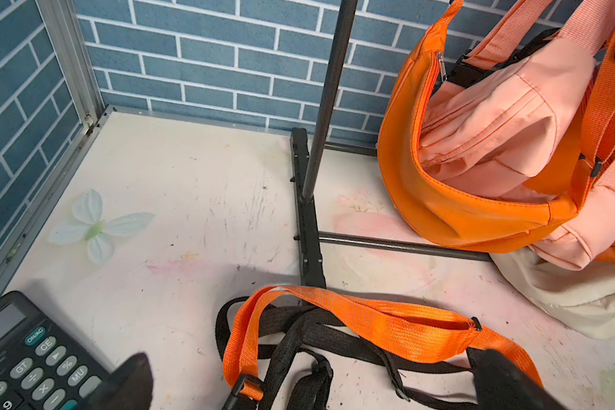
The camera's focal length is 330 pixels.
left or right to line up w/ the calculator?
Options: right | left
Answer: left
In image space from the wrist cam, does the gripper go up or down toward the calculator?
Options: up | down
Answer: down
